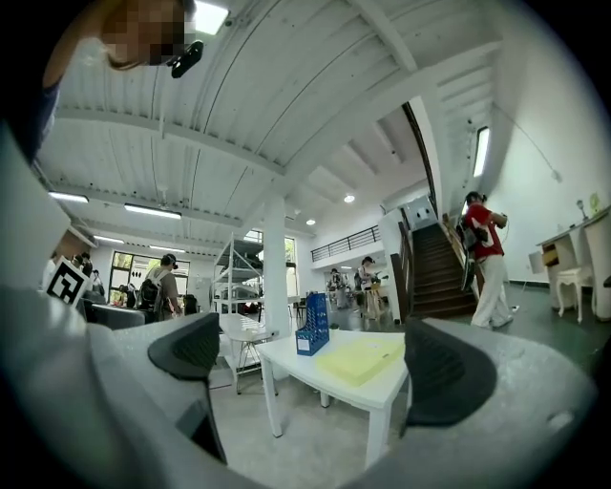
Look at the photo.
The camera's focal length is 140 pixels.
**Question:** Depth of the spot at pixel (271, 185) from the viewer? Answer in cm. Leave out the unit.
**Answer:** 227.3

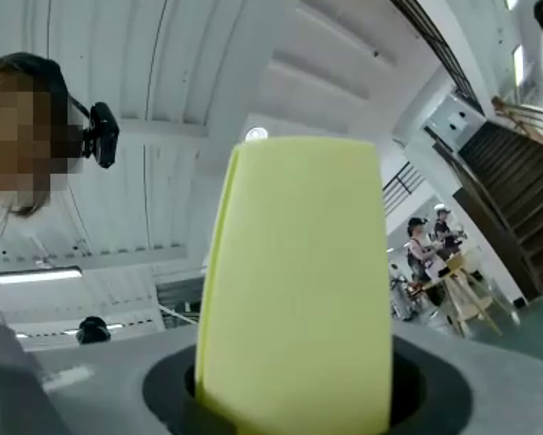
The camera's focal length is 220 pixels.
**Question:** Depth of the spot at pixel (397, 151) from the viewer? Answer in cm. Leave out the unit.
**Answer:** 612.0

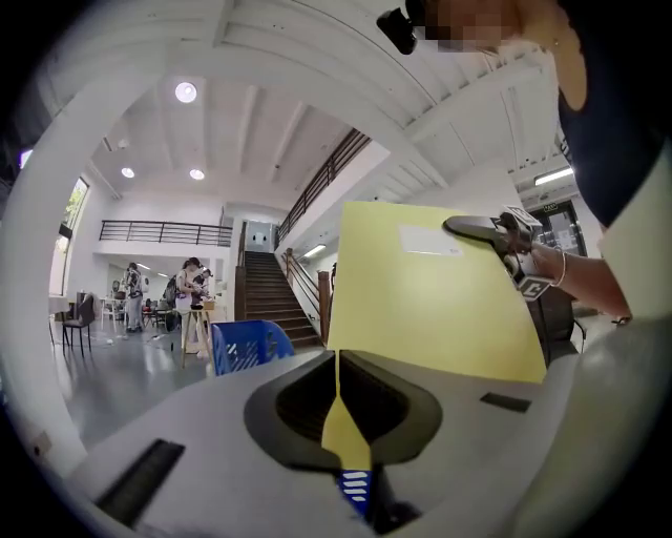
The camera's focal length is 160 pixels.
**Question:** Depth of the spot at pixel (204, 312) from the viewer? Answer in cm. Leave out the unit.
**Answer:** 156.0

